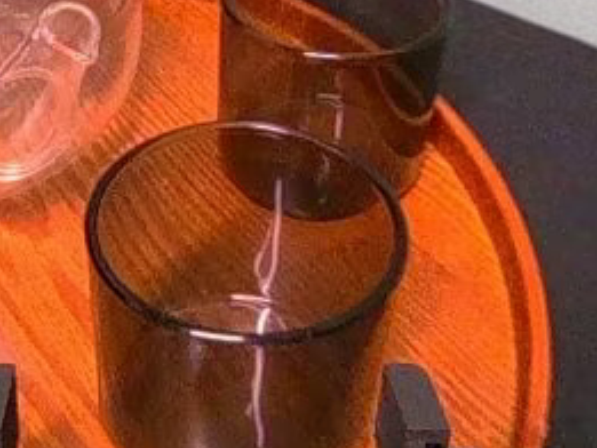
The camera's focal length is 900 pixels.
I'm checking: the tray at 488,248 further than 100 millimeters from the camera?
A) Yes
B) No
A
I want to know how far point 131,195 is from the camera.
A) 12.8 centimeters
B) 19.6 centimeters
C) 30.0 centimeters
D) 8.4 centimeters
B
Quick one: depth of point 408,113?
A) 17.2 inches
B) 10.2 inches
B
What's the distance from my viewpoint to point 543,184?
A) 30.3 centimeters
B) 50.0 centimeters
A
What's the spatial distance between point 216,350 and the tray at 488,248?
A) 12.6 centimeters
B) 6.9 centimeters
A
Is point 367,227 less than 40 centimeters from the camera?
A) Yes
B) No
A
